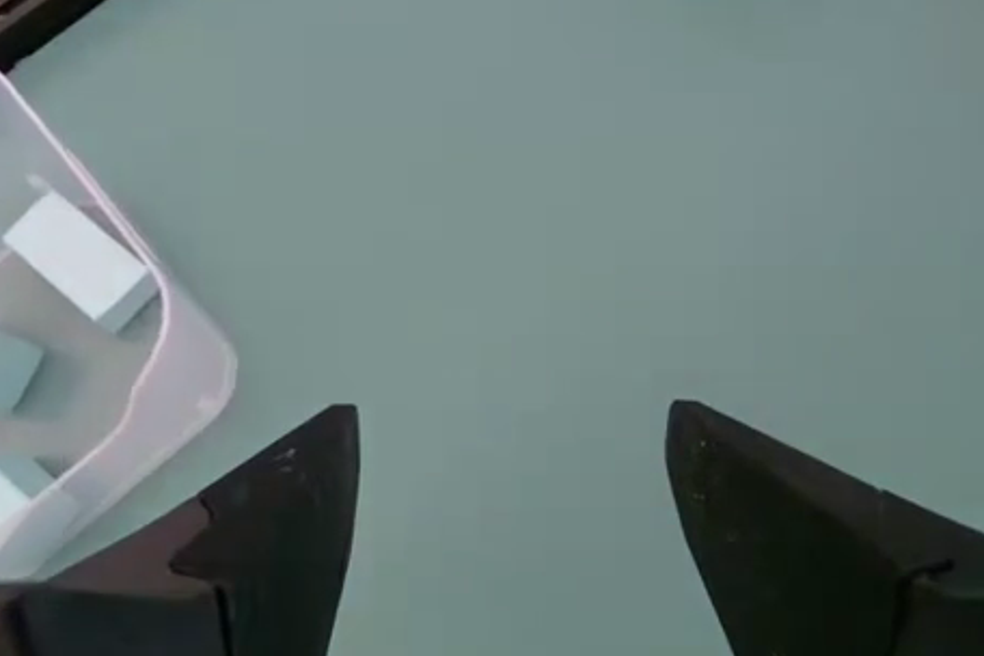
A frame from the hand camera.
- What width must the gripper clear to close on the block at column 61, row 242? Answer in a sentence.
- My estimate is 2.9 centimetres.
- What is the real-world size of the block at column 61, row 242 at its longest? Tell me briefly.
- Roughly 6.4 centimetres at its longest.
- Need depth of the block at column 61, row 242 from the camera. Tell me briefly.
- Maybe 28.1 centimetres.
